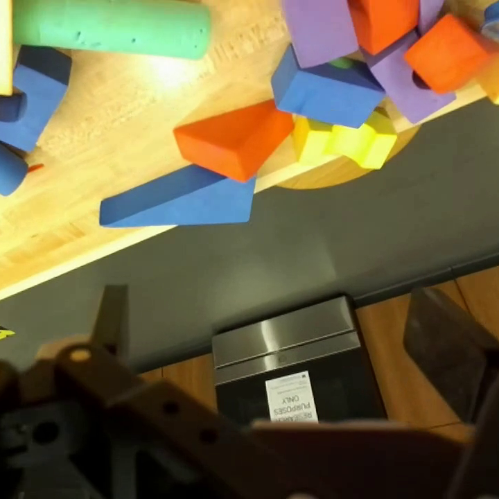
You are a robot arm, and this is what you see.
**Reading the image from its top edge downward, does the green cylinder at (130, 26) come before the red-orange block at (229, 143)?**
yes

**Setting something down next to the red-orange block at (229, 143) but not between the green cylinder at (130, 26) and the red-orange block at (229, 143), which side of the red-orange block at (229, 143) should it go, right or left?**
right

